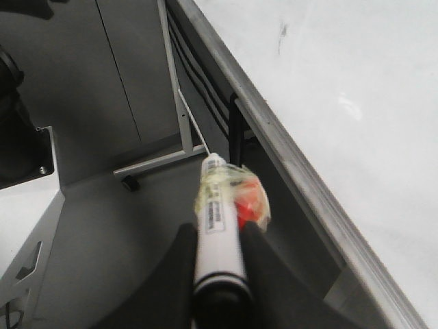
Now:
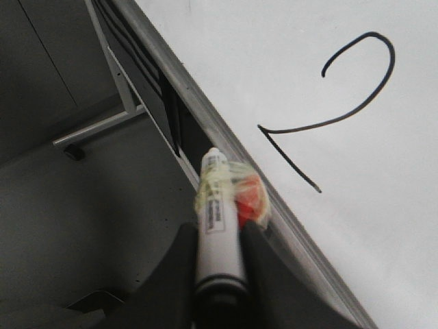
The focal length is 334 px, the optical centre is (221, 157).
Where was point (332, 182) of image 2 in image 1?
[422, 224]
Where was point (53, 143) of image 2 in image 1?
[113, 173]
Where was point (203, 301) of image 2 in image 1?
on the gripper
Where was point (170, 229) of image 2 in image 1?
hidden
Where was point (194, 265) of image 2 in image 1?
on the gripper
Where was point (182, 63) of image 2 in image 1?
[265, 100]
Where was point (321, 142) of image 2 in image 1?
[412, 182]
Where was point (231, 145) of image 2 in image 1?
[310, 179]
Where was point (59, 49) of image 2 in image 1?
[136, 88]
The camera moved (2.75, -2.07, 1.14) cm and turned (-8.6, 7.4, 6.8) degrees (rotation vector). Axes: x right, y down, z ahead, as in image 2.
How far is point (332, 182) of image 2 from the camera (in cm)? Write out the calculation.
In image 1: (422, 224)
Lens distortion: small
With the camera's turn undone = (422, 224) rotated by (8.6, -7.4, -6.8) degrees = (368, 151)
Disparity in x = 368 - 332 = 36 px
Pixels from centre = 368 - 221 = 147 px
Depth = (focal length × move right - pixels from centre × move ahead) / disparity = (334 × 2.75 - 147 × 1.14) / 36 = (918.5 - 167.58) / 36 = 750.92 / 36 = 20.9 cm
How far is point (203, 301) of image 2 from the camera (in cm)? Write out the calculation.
In image 1: it moves with the camera, so can't triangulate
Depth by eye ≈ 7.9 cm
